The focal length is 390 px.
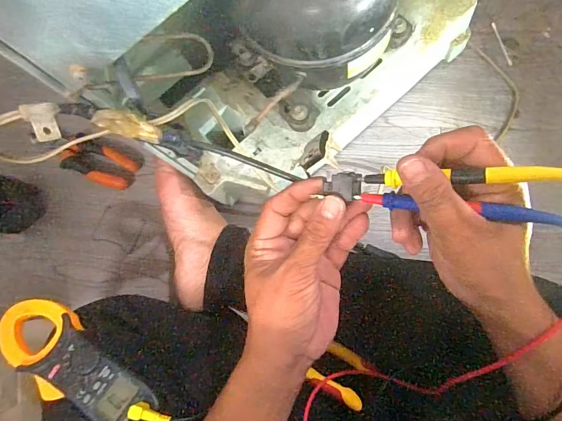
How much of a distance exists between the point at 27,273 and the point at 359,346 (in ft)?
1.58

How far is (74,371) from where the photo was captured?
0.38m

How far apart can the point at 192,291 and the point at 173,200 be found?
0.385ft

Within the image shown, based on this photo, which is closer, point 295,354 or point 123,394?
point 295,354

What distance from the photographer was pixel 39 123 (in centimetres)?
26.7

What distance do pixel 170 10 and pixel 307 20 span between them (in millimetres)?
124

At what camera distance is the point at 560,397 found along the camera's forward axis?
0.822 feet

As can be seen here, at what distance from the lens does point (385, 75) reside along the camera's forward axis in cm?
50.3

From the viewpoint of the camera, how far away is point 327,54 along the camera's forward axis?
35.9 cm

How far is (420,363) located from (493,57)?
1.440ft

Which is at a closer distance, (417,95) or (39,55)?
(39,55)

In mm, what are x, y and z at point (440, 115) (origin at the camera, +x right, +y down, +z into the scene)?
(227, -134, 535)

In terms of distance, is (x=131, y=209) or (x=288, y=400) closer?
(x=288, y=400)

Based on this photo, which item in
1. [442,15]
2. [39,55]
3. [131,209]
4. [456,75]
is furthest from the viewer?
[131,209]

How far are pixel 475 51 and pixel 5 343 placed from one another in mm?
672

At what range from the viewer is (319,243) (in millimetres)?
273

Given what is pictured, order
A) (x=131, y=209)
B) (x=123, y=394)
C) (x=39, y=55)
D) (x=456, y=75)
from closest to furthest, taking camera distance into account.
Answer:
(x=39, y=55) < (x=123, y=394) < (x=456, y=75) < (x=131, y=209)

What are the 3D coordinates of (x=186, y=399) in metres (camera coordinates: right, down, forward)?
(-0.091, 0.185, 0.389)

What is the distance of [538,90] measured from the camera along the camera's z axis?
0.52 m

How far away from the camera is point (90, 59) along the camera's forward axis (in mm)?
260

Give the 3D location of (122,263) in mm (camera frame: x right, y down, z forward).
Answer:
(-226, 76, 580)

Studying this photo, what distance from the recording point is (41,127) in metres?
0.27

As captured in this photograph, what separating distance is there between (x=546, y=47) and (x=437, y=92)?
0.575 ft
